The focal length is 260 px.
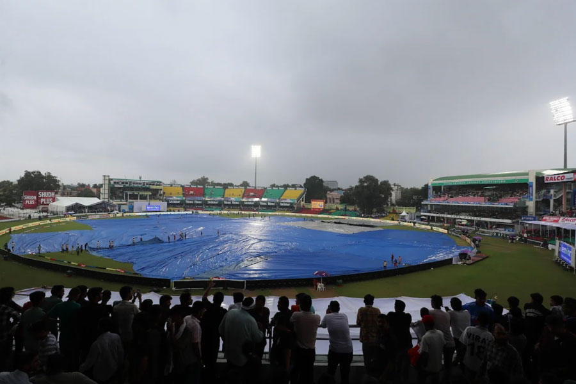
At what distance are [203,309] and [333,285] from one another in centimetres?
1423

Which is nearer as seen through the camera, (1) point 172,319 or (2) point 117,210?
(1) point 172,319

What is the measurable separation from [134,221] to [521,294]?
184 ft

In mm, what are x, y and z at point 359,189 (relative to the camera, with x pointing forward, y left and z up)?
(72250, -19475, 786)

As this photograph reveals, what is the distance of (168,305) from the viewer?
16.0 feet

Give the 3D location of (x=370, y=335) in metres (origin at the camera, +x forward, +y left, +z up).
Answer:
(4.45, -1.38, -2.41)

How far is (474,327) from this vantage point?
396 centimetres

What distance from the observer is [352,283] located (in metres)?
17.8

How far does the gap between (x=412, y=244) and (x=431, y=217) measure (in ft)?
115

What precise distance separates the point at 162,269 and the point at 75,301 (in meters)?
17.1

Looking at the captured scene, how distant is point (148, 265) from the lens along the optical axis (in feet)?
68.4

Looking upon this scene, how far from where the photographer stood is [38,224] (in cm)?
4225

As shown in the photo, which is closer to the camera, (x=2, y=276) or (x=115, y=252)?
(x=2, y=276)

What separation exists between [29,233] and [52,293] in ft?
131

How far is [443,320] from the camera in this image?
4.55 metres

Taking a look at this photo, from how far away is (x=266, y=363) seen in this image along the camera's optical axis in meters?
4.89

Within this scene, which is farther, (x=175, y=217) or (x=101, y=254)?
(x=175, y=217)

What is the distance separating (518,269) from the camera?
828 inches

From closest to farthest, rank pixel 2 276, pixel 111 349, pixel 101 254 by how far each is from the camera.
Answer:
pixel 111 349, pixel 2 276, pixel 101 254

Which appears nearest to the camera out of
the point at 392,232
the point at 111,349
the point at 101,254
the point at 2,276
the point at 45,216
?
the point at 111,349

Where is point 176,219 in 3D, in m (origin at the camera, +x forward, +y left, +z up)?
(55.09, 23.24, -5.79)

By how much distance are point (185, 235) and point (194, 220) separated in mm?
20825

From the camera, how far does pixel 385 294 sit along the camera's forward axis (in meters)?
15.7
